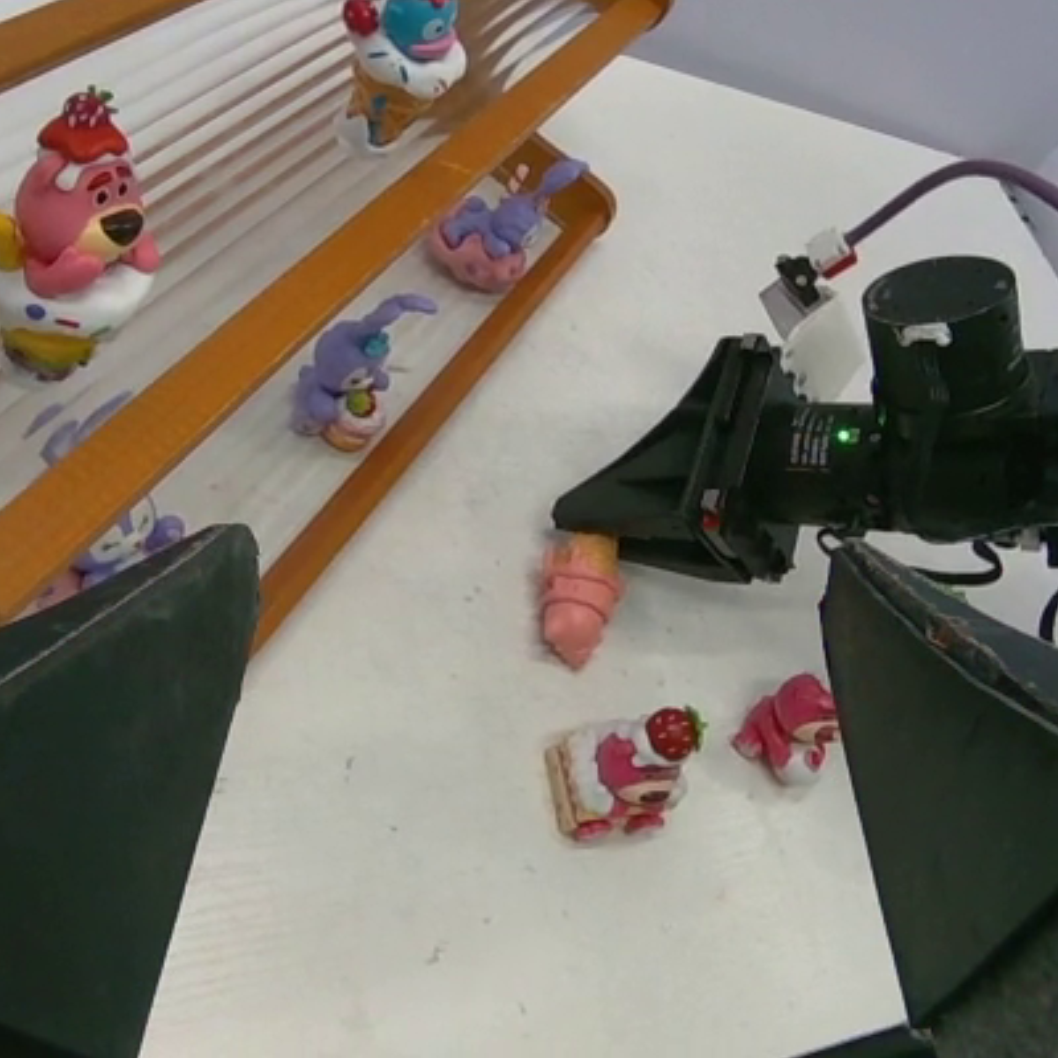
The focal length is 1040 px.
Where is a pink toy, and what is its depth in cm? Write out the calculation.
Pixel: (792, 728)
Edges: (756, 701), (826, 748)
Apparent size = √((826 − 756)² + (748 − 701)²) = 84 px
Physical size ≈ 3.9 cm
Depth = focal length × physical size / apparent size = 1040 × 3.9 / 84 = 48.3 cm
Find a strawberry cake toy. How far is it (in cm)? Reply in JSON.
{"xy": [62, 265], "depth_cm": 24.3}
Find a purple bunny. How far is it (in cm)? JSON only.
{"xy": [350, 353], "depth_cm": 46.3}
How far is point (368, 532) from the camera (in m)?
0.482
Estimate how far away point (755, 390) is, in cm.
46.7
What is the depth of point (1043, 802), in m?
0.080
